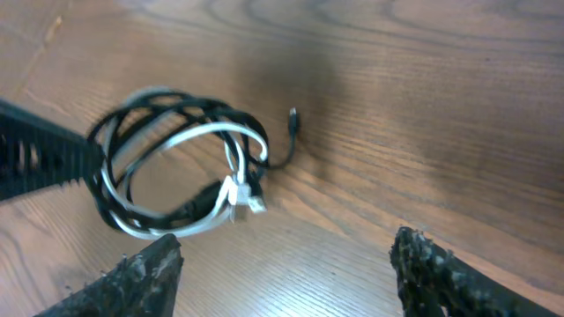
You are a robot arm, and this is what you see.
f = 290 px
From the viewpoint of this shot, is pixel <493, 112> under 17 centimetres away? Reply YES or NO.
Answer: NO.
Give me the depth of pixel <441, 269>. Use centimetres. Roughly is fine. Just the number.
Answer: 7
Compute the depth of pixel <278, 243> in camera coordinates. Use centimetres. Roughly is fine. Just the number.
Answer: 28
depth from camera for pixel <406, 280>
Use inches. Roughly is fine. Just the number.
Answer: 3
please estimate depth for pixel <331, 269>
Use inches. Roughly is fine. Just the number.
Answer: 10
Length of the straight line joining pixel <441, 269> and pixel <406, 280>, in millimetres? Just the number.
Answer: 20
